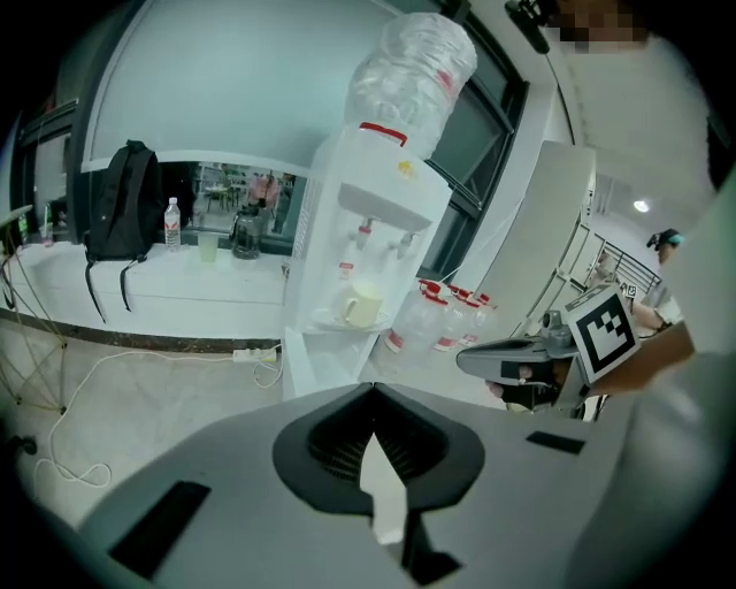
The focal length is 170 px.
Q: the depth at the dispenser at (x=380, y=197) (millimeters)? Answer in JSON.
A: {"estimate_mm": 308}
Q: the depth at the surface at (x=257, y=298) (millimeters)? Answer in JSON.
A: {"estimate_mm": 589}
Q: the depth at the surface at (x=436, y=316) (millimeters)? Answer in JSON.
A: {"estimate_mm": 758}
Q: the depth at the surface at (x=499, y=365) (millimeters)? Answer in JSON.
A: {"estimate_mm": 150}
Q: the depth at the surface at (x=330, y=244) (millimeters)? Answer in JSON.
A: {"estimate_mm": 351}
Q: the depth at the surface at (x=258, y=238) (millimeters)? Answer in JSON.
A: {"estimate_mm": 623}
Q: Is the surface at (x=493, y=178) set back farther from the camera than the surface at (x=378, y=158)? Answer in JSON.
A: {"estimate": true}
